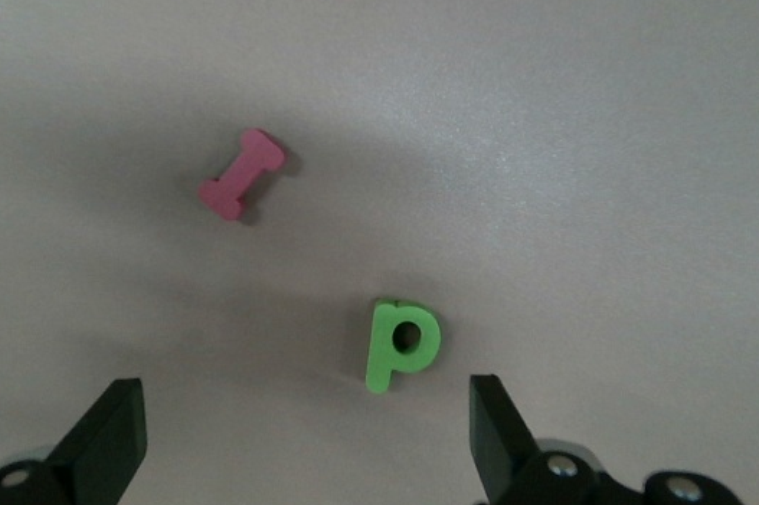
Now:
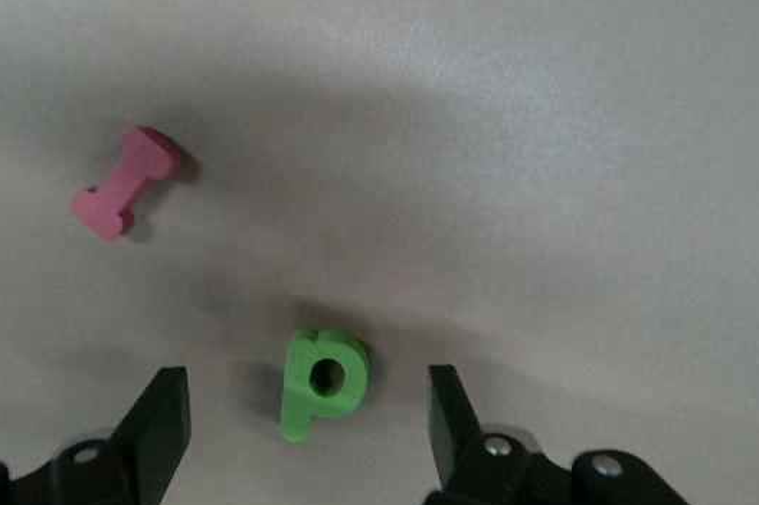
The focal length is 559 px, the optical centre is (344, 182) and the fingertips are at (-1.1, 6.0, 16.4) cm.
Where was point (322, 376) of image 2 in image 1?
[402, 335]
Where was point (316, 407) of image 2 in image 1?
[396, 364]
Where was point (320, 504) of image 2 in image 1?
[396, 450]
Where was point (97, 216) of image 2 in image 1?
[219, 201]
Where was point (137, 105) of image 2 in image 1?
[249, 110]
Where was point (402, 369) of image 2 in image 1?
[468, 334]
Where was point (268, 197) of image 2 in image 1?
[360, 189]
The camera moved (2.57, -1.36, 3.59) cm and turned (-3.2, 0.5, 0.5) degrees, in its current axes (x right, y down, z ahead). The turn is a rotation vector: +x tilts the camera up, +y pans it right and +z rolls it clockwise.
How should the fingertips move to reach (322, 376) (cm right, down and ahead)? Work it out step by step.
In image 1: (402, 335)
Lens distortion: small
Corrected for the turn = (402, 335) rotated by (3.2, -0.5, -0.5) degrees = (398, 301)
Disparity in x = 398 - 322 = 76 px
Pixels from centre = 398 - 344 = 54 px
Depth = (focal length × move right - pixels from centre × move ahead) / disparity = (559 × 2.57 - 54 × 3.59) / 76 = (1436.63 - 193.86) / 76 = 1242.77 / 76 = 16.4 cm
Right of the camera = (x - centre x) × depth / focal length = (322 - 344) × 16.4 / 559 = -0.6 cm
Down from the camera = (y - centre y) × depth / focal length = (376 - 182) × 16.4 / 559 = 5.7 cm
Offset = (right, down, depth) - fingertips = (-0.6, 5.7, 16.4) - (-1.1, 6.0, 16.4) = (0.5, -0.3, 0.0) cm
Would the fingertips close on that exact spot? yes
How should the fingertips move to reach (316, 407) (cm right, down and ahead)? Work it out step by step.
In image 1: (396, 364)
Lens distortion: small
Corrected for the turn = (396, 364) rotated by (3.2, -0.5, -0.5) degrees = (392, 329)
Disparity in y = 329 - 407 = -78 px
Pixels from centre = 329 - 182 = 147 px
Depth = (focal length × move down - pixels from centre × move ahead) / disparity = (559 × (-1.36) - 147 × 3.59) / (-78) = (-760.24 - 527.73) / (-78) = -1287.97 / (-78) = 16.5 cm
Right of the camera = (x - centre x) × depth / focal length = (316 - 344) × 16.5 / 559 = -0.8 cm
Down from the camera = (y - centre y) × depth / focal length = (407 - 182) × 16.5 / 559 = 6.6 cm
Offset = (right, down, depth) - fingertips = (-0.8, 6.6, 16.5) - (-1.1, 6.0, 16.4) = (0.3, 0.6, 0.1) cm
Would the fingertips close on that exact spot? yes
